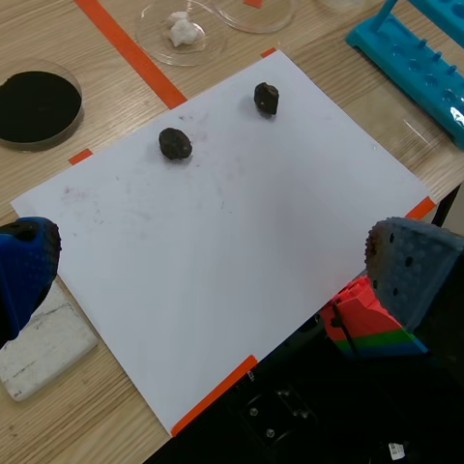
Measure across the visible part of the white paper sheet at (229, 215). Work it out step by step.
Actual size: about 21.2 cm
Edge pixels: (160, 116), (304, 321)
Size in the image = sqrt((304 - 160)^2 + (321 - 116)^2) = 251 px
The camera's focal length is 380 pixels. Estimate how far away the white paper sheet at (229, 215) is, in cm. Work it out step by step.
Distance from the camera = focal length * actual size / size in the image = 380 * 21.2 / 251 = 32.1 cm
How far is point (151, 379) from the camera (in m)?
0.261
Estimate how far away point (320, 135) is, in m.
0.350
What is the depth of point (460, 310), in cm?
7.7
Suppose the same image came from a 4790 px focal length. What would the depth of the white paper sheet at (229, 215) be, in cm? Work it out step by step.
Distance from the camera = focal length * actual size / size in the image = 4790 * 21.2 / 251 = 404.6 cm
